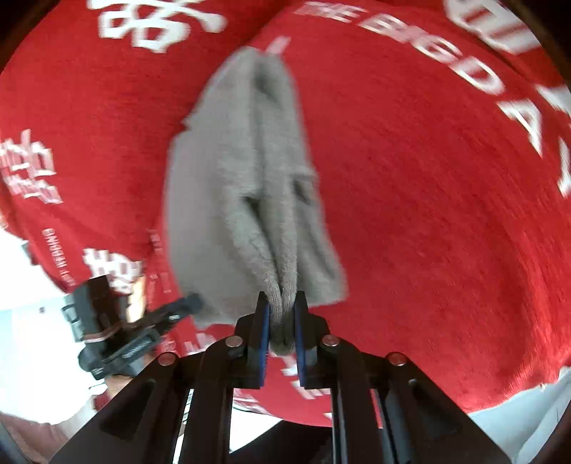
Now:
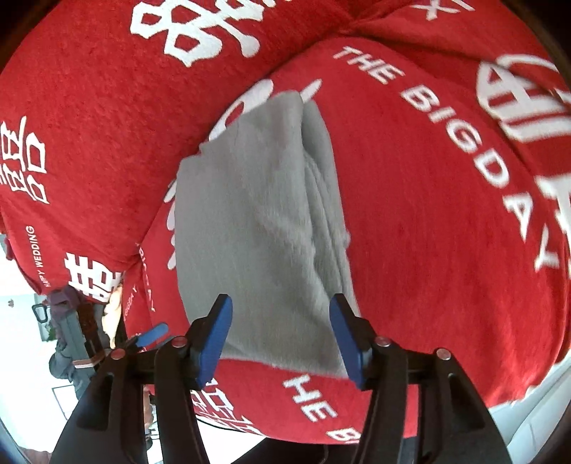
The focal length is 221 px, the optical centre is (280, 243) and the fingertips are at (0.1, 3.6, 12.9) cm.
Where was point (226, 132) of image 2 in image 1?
[202, 103]
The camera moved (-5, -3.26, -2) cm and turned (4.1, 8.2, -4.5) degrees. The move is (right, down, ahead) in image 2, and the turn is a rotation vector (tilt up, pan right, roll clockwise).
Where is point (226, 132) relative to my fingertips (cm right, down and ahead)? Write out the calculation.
Match in image 1: (202, 103)
Lens distortion: too large to triangulate
Depth by eye: about 23.3 cm
Right of the camera: about -6.4 cm
Down from the camera: about -13.2 cm
Offset = (right, down, depth) - fingertips = (-6.4, -13.2, 23.3) - (0.1, 3.6, 12.9) = (-6.5, -16.8, 10.4) cm
Between the fingers? no
